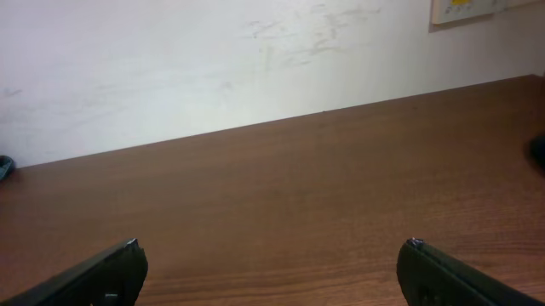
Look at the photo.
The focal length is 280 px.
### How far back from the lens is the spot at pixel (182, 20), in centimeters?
The camera is 52.4 cm from the spot at pixel (182, 20).

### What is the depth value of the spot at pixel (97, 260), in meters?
Around 0.073 m.

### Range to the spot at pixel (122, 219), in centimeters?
Roughly 41.6 cm from the viewpoint.

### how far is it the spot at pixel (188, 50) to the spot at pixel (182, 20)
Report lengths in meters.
Looks like 0.055 m.

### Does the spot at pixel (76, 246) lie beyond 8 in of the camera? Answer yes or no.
Yes.

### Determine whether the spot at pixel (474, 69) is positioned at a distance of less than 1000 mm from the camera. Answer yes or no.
Yes.

